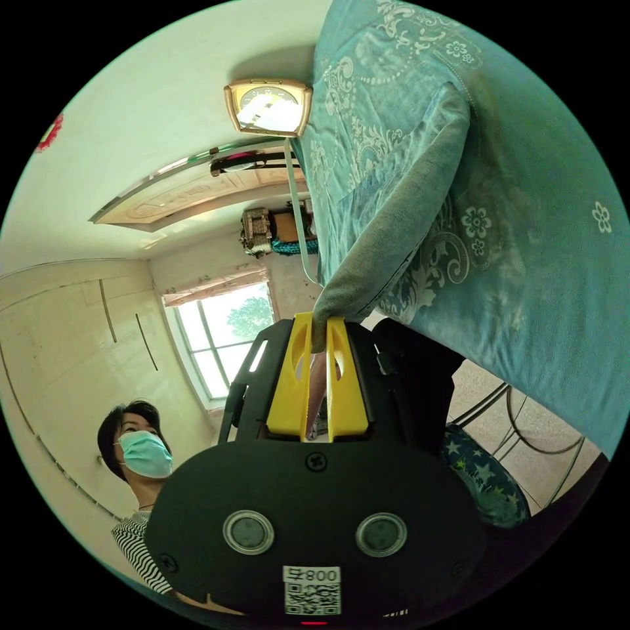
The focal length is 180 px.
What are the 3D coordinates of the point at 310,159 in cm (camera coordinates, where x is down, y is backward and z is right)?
(-82.4, -74.4, -2.3)

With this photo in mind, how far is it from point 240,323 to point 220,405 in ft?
6.684

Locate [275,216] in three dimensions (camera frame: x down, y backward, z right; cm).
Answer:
(-144.5, -234.7, -55.5)

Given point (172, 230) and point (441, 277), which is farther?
point (172, 230)

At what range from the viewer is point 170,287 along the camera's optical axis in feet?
9.777

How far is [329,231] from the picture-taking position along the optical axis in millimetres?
759

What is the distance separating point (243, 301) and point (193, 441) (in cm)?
323.8

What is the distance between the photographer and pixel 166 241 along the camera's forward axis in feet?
7.663

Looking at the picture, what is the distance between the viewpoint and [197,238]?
271.1 cm

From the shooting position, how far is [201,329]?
3.512m

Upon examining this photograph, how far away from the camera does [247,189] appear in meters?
1.799

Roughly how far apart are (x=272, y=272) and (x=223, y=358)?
7.429 ft

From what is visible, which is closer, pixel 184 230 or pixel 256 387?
pixel 256 387

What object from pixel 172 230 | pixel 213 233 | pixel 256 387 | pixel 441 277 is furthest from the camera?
pixel 213 233

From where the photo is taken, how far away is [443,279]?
231 mm

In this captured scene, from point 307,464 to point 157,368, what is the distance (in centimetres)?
398.2

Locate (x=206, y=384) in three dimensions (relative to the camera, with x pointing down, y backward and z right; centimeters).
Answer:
(158.2, -384.0, -260.8)

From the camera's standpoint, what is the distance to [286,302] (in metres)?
3.422

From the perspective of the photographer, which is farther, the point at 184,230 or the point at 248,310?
the point at 248,310

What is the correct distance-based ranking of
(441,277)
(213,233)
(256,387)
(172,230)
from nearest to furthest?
1. (256,387)
2. (441,277)
3. (172,230)
4. (213,233)

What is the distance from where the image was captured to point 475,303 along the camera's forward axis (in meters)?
0.177

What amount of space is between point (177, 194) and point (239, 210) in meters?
1.008

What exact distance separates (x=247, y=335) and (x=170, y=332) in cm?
170.7
